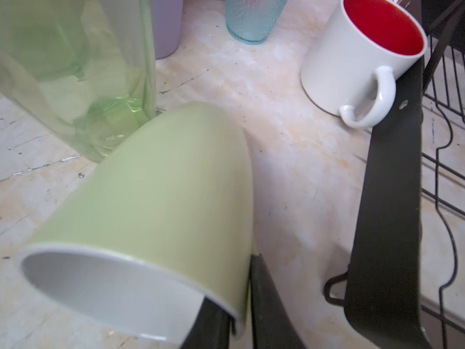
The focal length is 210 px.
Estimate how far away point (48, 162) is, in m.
0.153
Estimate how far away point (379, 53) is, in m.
0.170
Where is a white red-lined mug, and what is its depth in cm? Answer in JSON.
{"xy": [384, 26], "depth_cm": 21.7}
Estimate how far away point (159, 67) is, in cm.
21.4
